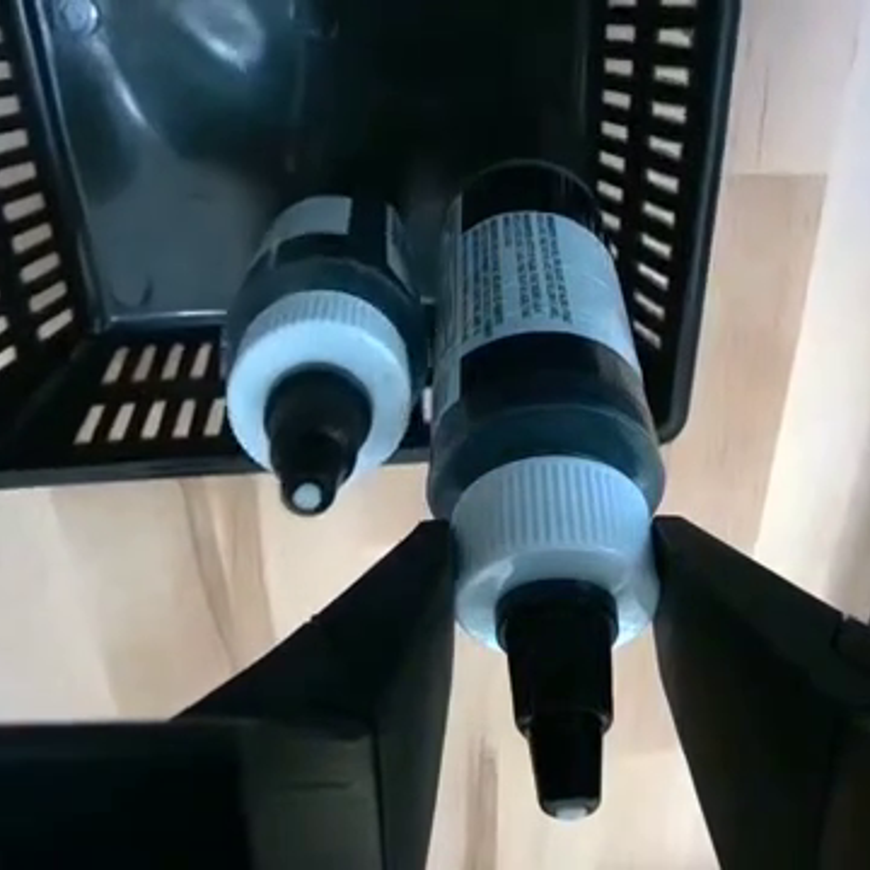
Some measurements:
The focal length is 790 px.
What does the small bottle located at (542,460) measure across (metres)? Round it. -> Somewhere near 0.03 m.
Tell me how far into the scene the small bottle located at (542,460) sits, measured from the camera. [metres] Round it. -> It's 0.10 m away.
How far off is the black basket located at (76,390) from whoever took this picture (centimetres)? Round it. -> About 18 cm from the camera.
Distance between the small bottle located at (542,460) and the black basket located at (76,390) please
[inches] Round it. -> Around 5 in.
